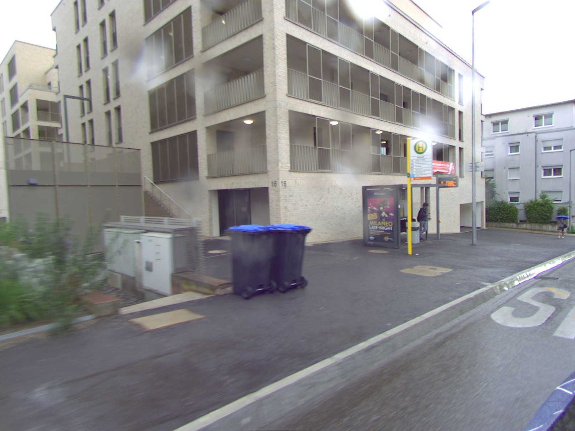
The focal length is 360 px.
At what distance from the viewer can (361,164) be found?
18.2m

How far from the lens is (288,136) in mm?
14012

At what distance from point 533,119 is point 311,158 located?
1415 inches

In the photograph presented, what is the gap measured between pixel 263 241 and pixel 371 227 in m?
9.93

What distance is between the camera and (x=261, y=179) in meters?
14.5

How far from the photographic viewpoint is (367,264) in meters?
8.89

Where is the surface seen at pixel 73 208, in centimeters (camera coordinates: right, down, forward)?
(-781, -24, 1287)

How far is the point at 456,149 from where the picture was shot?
28.4 meters

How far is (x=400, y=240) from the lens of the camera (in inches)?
658

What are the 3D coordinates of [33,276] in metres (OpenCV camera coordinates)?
(-3.06, 0.71, 4.26)

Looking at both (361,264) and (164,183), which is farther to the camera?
(164,183)

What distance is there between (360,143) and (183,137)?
33.0ft

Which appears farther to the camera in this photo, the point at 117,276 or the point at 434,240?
the point at 434,240

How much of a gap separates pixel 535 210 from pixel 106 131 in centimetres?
4211

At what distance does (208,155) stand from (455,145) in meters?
20.8

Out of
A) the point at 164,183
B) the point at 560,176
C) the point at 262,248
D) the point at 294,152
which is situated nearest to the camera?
the point at 262,248

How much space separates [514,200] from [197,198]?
38.4m

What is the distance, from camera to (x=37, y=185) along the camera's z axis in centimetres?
1189

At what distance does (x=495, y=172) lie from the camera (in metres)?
43.5

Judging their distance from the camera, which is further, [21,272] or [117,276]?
[117,276]

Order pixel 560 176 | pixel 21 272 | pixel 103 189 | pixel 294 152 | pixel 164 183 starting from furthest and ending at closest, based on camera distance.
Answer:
pixel 560 176 → pixel 164 183 → pixel 294 152 → pixel 103 189 → pixel 21 272

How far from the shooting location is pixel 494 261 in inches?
415

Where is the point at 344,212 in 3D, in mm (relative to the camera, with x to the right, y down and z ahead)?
(2729, -125, 16999)
